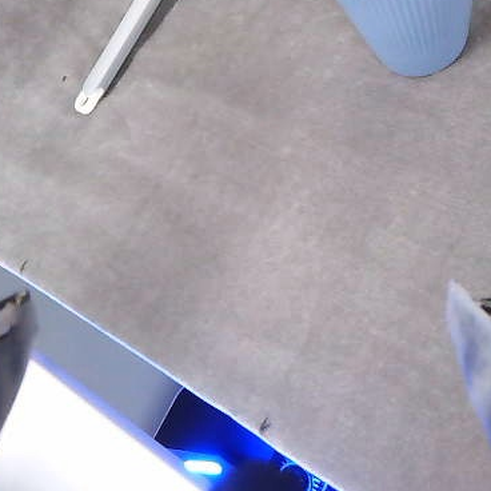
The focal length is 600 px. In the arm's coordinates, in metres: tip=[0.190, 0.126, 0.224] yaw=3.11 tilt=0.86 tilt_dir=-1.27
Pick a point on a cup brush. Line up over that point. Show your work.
Cup brush: at (151, 0)
Spot straight below the gripper: (390, 402)
Offset right in the picture ≈ -0.157 m
Offset up in the picture ≈ 0.302 m
Picture right, in the arm's axes = (cos(yaw), sin(yaw)) = (cos(3.11), sin(3.11)) = (-1.000, 0.032)
Picture up, in the arm's axes = (-sin(yaw), cos(yaw)) = (-0.032, -1.000)
Move = offset right * picture right + offset up * picture up = -0.157 * (-1.000, 0.032) + 0.302 * (-0.032, -1.000) = (0.147, -0.307) m
Target = tip + move = (0.190, 0.126) + (0.147, -0.307) = (0.337, -0.181) m
Length of the move = sqrt(0.147^2 + (-0.307)^2) = 0.340 m
Already lined up (within 0.02 m)? 0.340 >= 0.02, so no
